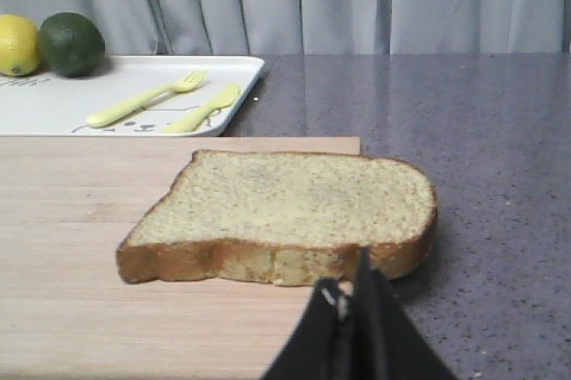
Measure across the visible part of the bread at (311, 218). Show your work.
True span: about 14.1 cm
Endpoints: (144, 216), (436, 220)
Apparent span = sqrt((436 - 144)^2 + (220 - 216)^2) = 292 px
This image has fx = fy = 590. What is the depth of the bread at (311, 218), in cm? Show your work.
Depth = focal length * true span / apparent span = 590 * 14.1 / 292 = 28.5 cm
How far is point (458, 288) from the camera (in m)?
0.285
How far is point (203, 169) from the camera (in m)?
0.336
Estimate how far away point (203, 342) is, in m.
0.228
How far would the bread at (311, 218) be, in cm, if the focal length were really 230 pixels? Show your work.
Depth = focal length * true span / apparent span = 230 * 14.1 / 292 = 11.1 cm
